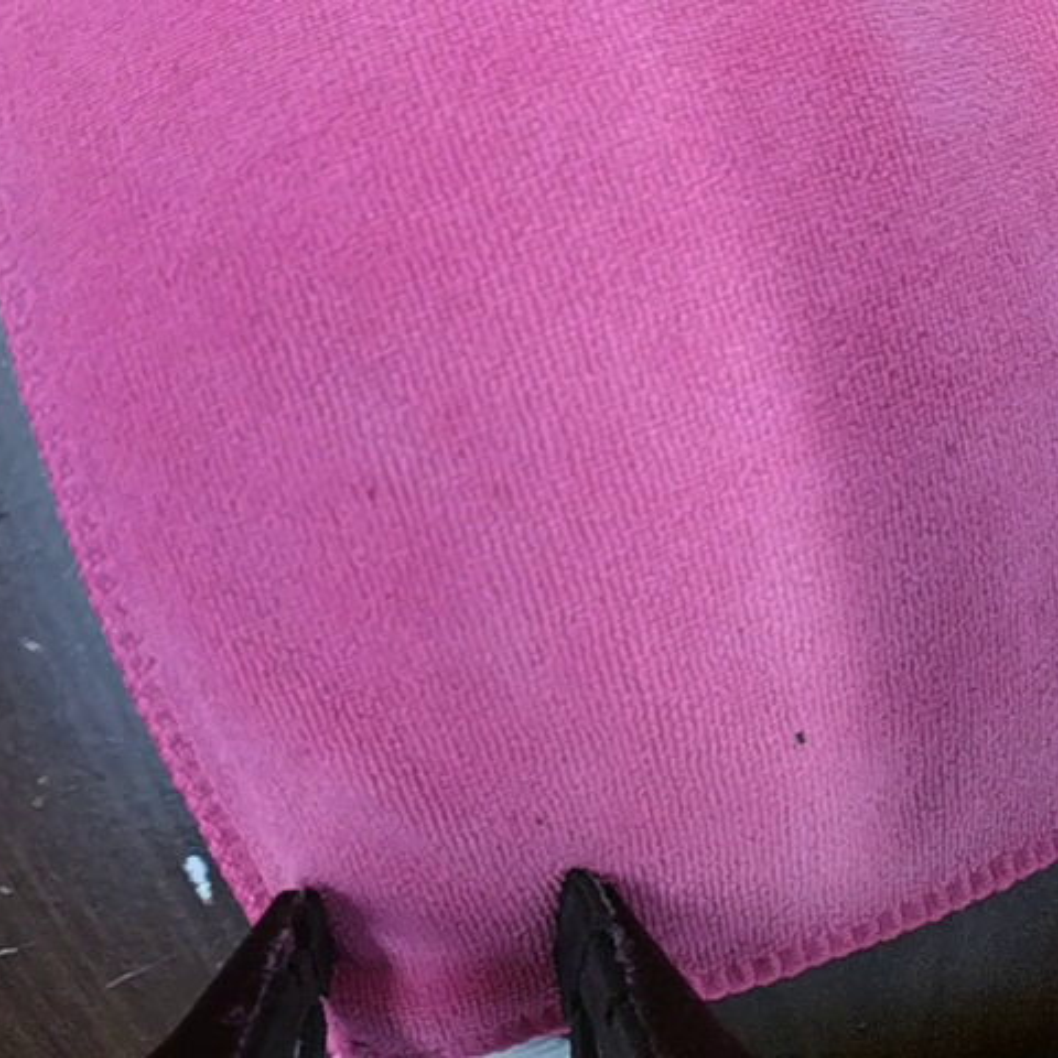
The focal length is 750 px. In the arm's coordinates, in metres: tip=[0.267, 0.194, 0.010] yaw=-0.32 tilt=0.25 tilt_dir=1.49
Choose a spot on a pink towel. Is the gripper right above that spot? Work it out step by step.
Pink towel: at (583, 408)
Where the gripper would land: (446, 918)
Gap right in the image ≈ 0.017 m
Gap up in the image ≈ 0.068 m
Image right, in the arm's axes = (cos(yaw), sin(yaw)) = (cos(-0.32), sin(-0.32)) = (0.949, -0.315)
Image up, in the arm's axes = (-sin(yaw), cos(yaw)) = (0.315, 0.949)
Move = gap right × image right + gap up × image up = 0.017 × (0.949, -0.315) + 0.068 × (0.315, 0.949) = (0.038, 0.059) m
Target = tip + move = (0.267, 0.194) + (0.038, 0.059) = (0.305, 0.253) m
Distance to move = √(0.038² + 0.059²) = 0.070 m
Lined up (within 0.02 m)? 0.070 ≥ 0.02, so no
